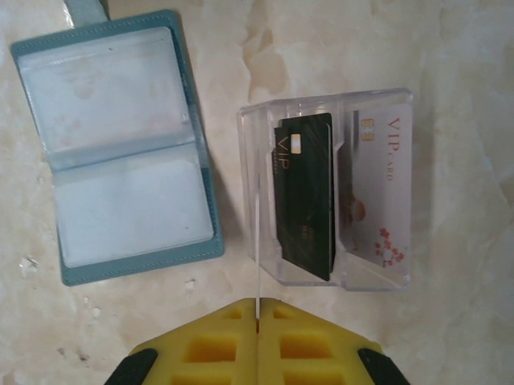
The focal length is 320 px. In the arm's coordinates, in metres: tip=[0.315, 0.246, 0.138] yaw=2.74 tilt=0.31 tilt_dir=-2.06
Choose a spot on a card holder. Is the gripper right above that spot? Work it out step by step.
Card holder: at (109, 87)
Going straight down, the gripper lands at: (251, 221)
Offset right in the picture ≈ -0.087 m
Offset up in the picture ≈ 0.088 m
Picture right, in the arm's axes = (cos(yaw), sin(yaw)) = (cos(2.74), sin(2.74)) = (-0.920, 0.391)
Picture up, in the arm's axes = (-sin(yaw), cos(yaw)) = (-0.391, -0.920)
Move = offset right × picture right + offset up × picture up = -0.087 × (-0.920, 0.391) + 0.088 × (-0.391, -0.920) = (0.046, -0.115) m
Goal = tip + move = (0.315, 0.246) + (0.046, -0.115) = (0.361, 0.131) m
Length of the move = √(0.046² + (-0.115)²) = 0.124 m
Lined up (within 0.02 m)? 0.124 ≥ 0.02, so no
